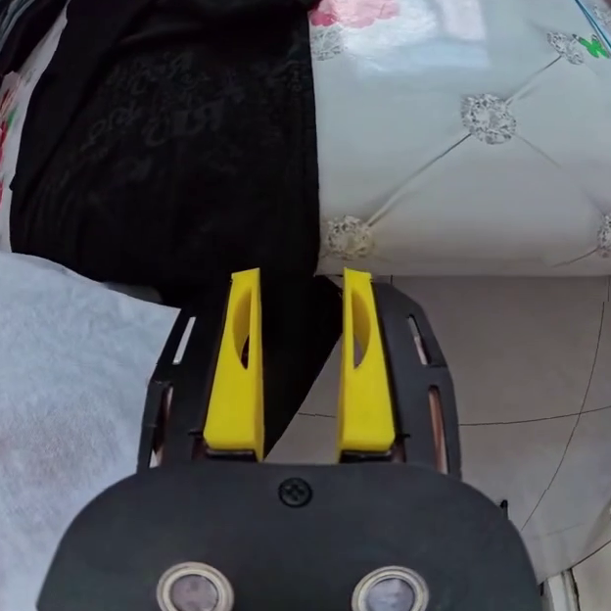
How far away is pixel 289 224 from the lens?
7.26 inches

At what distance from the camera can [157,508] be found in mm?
42

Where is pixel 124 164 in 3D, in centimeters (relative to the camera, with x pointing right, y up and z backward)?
(-17.9, 13.6, -21.1)

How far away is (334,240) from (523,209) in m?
0.131

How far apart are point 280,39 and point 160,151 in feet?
0.473

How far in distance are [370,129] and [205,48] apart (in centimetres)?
19.0

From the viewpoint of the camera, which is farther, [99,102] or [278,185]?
[99,102]

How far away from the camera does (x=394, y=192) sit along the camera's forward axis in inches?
6.30

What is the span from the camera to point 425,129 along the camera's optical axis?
143 millimetres

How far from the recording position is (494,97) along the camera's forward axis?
123 mm

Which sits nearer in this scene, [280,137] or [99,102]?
[280,137]

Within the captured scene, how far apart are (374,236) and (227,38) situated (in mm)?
228

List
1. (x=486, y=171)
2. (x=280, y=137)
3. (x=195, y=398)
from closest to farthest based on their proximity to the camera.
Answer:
(x=195, y=398) → (x=486, y=171) → (x=280, y=137)

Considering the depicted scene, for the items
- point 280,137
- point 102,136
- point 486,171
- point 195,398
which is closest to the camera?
point 195,398

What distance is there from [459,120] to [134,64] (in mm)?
350

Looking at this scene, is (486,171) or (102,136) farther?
(102,136)

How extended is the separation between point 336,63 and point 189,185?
0.150 meters

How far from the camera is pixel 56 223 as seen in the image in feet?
0.840

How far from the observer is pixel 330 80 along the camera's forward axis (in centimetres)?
15.3

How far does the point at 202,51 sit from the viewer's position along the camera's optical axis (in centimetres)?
17.7

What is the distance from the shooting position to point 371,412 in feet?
0.221

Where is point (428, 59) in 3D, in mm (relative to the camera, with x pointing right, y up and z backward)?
(91, 167, -132)

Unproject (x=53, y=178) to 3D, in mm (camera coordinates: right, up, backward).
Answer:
(-353, 169, -254)
